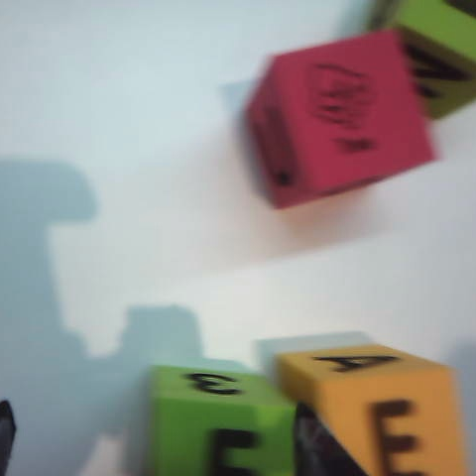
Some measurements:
The way the green block at 218,421 must go, vertically in the frame, to land at the cube at 337,123 is up.
The vertical direction in the picture that takes the cube at 337,123 to the E-topped yellow block at 386,401 is down.
In this photo, the way the cube at 337,123 must go, left or right, to reach the green block at 218,421 is left.
In the image, the sideways direction toward the E-topped yellow block at 386,401 for the gripper is right.
